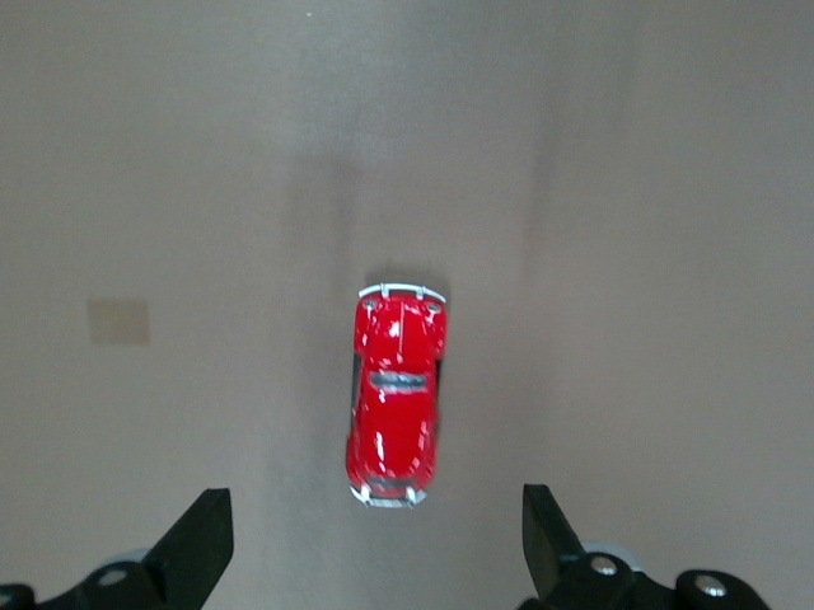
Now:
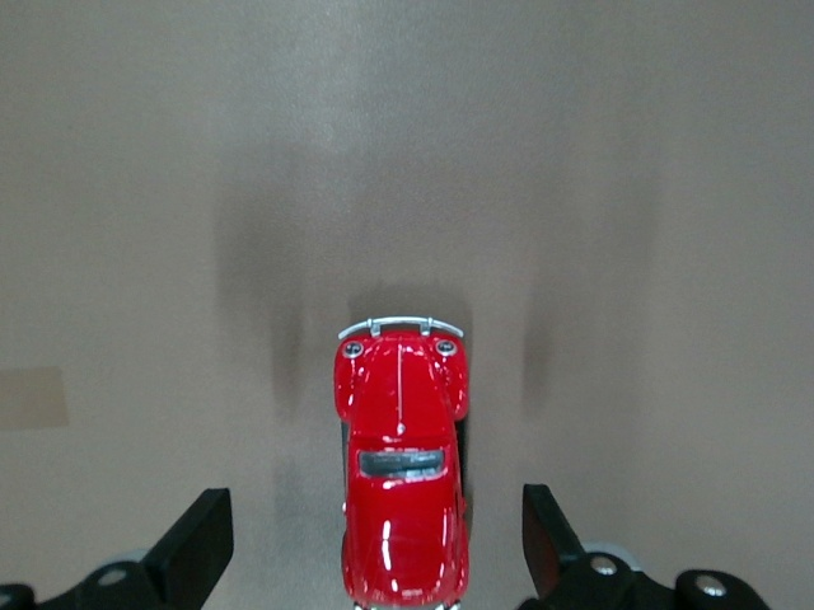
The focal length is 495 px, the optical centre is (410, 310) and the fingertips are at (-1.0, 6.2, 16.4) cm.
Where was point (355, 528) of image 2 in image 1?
[360, 426]
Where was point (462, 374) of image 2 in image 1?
[442, 328]
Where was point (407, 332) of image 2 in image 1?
[407, 295]
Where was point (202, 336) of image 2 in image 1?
[258, 287]
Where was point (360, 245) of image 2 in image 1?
[378, 233]
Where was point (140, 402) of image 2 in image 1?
[205, 332]
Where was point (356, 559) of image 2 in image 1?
[358, 448]
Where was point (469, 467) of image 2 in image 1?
[441, 396]
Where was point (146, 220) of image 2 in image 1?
[225, 200]
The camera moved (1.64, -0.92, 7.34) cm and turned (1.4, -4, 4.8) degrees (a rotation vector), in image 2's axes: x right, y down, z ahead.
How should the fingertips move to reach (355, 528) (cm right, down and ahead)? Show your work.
In image 1: (360, 426)
Lens distortion: small
Corrected for the turn = (360, 426) rotated by (-1.4, 4, -4.8) degrees = (405, 441)
Parallax in y = 441 − 528 = -87 px
Pixels from centre = 441 − 310 = 131 px
Depth = (focal length × move down − pixels from centre × move ahead) / parallax = (495 × (-0.92) − 131 × 7.34) / (-87) = (-455.4 − 961.54) / (-87) = -1416.94 / (-87) = 16.3 cm
Right of the camera = (x − centre x) × depth / focal length = (355 − 410) × 16.3 / 495 = -1.8 cm
Down from the camera = (y − centre y) × depth / focal length = (528 − 310) × 16.3 / 495 = 7.2 cm
From the fingertips = (right, down, depth) − fingertips = (-1.8, 7.2, 16.3) − (-1.0, 6.2, 16.4) = (-0.8, 1.0, -0.1) cm
Is that point where the fingertips would close? yes
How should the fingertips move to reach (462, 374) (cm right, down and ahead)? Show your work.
In image 1: (442, 328)
Lens distortion: small
Corrected for the turn = (442, 328) rotated by (-1.4, 4, -4.8) degrees = (479, 336)
Parallax in y = 336 − 374 = -38 px
Pixels from centre = 336 − 310 = 26 px
Depth = (focal length × move down − pixels from centre × move ahead) / parallax = (495 × (-0.92) − 26 × 7.34) / (-38) = (-455.4 − 190.84) / (-38) = -646.24 / (-38) = 17.0 cm
Right of the camera = (x − centre x) × depth / focal length = (462 − 410) × 17.0 / 495 = 1.8 cm
Down from the camera = (y − centre y) × depth / focal length = (374 − 310) × 17.0 / 495 = 2.2 cm
From the fingertips = (right, down, depth) − fingertips = (1.8, 2.2, 17.0) − (-1.0, 6.2, 16.4) = (2.8, -4.0, 0.6) cm
Is that point where the fingertips would close? no
